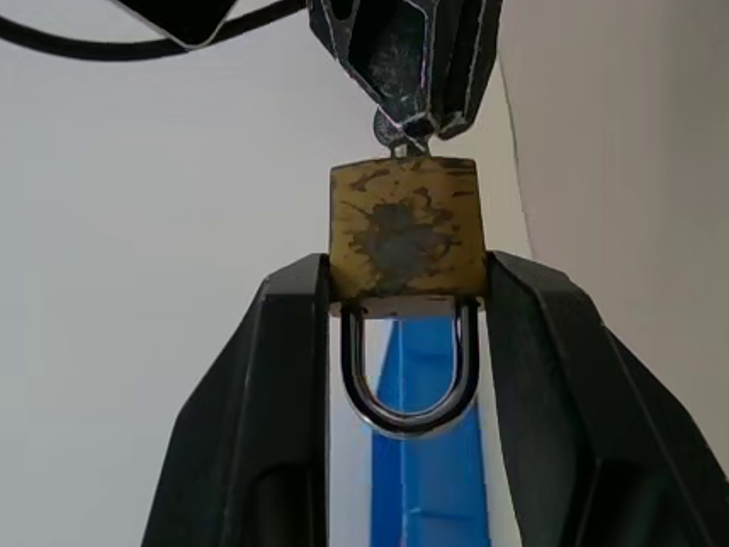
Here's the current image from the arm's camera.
> From the camera, how far is pixel 505,155?
45.9 centimetres
> what depth is pixel 675,187 at
23.0 centimetres
> hey which is further back, pixel 452,22 or pixel 724,345
pixel 724,345
> If I'm looking through this camera, how far away is pixel 401,284?
9.8 centimetres
> Which is more close to camera, pixel 260,347 or pixel 480,75?
pixel 260,347
> How distant is pixel 675,187 from pixel 505,155?
23.4 centimetres
> Please determine how far apart pixel 260,347 and pixel 480,75 are.
5.4 centimetres
